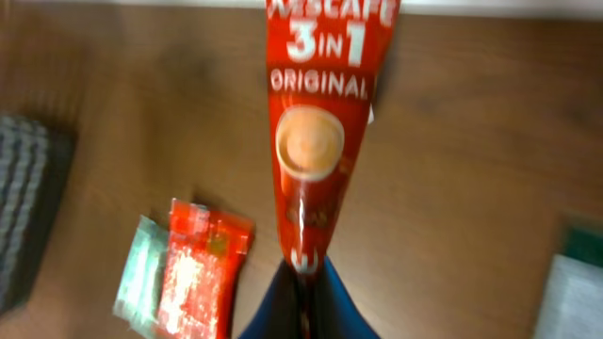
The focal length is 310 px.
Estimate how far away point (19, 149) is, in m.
0.463
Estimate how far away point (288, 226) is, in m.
0.075
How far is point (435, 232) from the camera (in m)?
0.311
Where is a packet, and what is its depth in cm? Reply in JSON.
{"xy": [210, 234], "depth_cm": 38.2}
